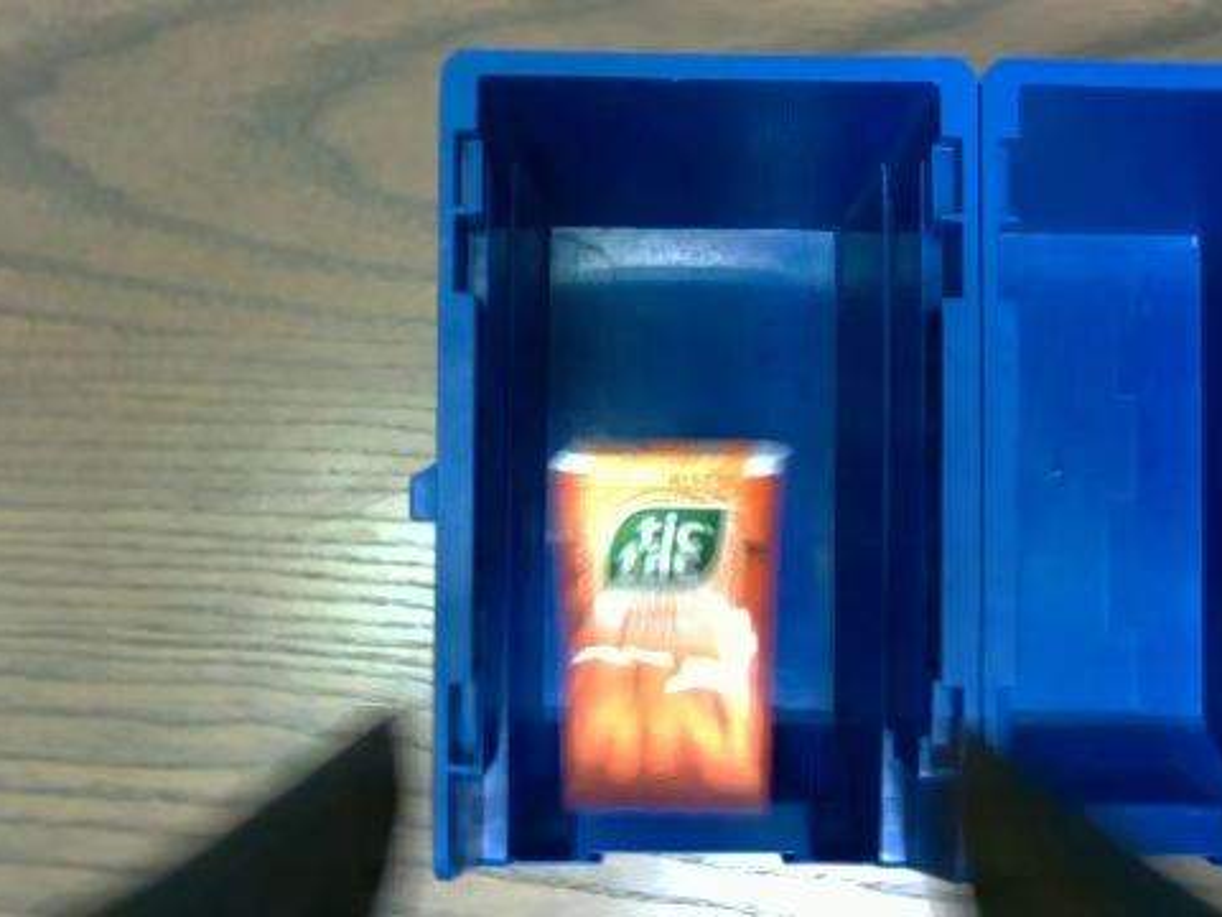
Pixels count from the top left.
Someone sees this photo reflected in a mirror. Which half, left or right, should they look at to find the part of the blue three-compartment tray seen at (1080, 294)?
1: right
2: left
2
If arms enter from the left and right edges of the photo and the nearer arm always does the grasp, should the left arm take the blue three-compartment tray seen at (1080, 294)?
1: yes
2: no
2
